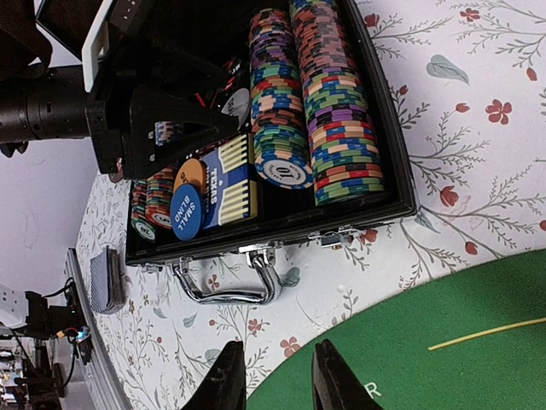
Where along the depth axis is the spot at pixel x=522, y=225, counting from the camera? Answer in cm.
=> Roughly 11 cm
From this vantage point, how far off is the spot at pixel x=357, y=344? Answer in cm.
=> Roughly 15 cm
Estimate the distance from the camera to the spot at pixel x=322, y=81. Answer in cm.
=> Roughly 16 cm
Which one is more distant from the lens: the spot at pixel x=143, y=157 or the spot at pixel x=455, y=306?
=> The spot at pixel x=143, y=157
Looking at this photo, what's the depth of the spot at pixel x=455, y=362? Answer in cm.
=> Roughly 12 cm
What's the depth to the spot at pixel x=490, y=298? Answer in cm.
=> Roughly 11 cm
